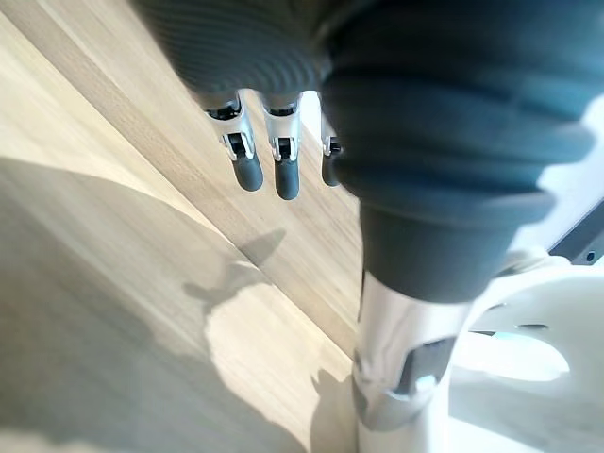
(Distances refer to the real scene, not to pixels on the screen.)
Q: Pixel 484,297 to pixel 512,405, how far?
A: about 6.6 cm
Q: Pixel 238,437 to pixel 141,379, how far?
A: about 2.8 cm
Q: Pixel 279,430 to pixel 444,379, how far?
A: about 4.8 cm
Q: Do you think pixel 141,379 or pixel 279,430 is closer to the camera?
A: pixel 141,379
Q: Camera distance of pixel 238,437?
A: about 7.0 cm
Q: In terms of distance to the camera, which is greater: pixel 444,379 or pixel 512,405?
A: pixel 512,405
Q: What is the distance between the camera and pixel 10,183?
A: about 6.7 cm
